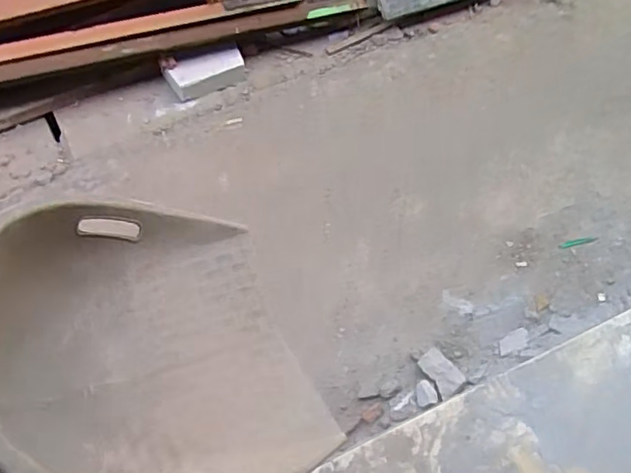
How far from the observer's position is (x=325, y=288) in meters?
1.53

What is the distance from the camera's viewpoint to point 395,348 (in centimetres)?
144.1

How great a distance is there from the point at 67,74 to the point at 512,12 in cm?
164.9

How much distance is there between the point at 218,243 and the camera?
0.83 m

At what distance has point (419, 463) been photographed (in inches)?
44.22

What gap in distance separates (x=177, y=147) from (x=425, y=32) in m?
1.08

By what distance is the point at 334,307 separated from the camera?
150.3cm

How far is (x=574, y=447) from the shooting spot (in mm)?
1122

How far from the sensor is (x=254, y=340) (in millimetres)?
787

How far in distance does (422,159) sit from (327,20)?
2.367ft

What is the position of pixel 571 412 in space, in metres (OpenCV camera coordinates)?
(0.517, 0.356, 1.163)

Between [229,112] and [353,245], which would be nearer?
[353,245]

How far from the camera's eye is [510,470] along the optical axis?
1104 millimetres

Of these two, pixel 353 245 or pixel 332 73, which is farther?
pixel 332 73

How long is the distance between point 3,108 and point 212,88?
692 millimetres

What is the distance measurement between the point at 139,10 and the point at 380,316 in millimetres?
1164

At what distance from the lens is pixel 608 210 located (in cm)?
165.7

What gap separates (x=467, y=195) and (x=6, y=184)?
1405 mm

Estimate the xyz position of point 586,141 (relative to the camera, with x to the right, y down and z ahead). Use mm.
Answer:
(832, -292, 1769)

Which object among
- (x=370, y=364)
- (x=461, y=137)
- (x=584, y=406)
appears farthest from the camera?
(x=461, y=137)

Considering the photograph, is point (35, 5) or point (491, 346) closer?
point (491, 346)

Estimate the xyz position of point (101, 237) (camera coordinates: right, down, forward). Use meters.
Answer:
(-0.281, 0.002, 0.757)

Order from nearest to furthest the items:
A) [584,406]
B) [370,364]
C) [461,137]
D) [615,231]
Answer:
[584,406]
[370,364]
[615,231]
[461,137]
